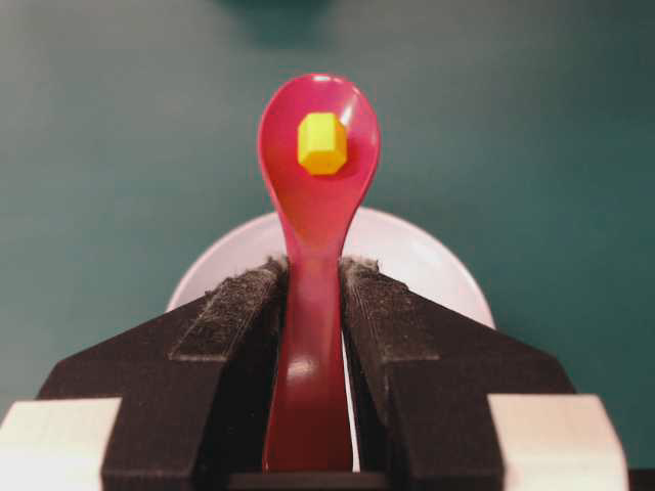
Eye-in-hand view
- Give me the range from the camera to pixel (422, 347). [cm] Round it.
- Approximately 9cm.
- Give me the range from the camera to pixel (477, 315). [cm] Round it.
- Approximately 31cm.
- Give me the range from the camera to pixel (644, 324). [cm] Round it.
- Approximately 38cm.
- Give me the range from the camera to pixel (401, 353). [cm] Round it.
- Approximately 9cm.
- Give me the range from the camera to pixel (426, 187). [cm] Round it.
- Approximately 44cm.
- Give me the range from the camera to pixel (133, 23). [cm] Round it.
- Approximately 55cm.
